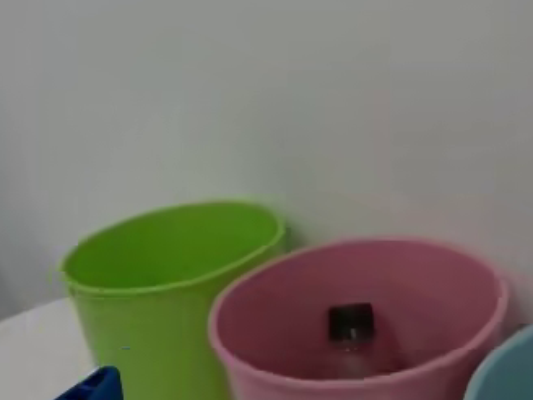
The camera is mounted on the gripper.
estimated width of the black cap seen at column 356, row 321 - 3.1 centimetres
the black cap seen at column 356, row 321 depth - 43.4 centimetres
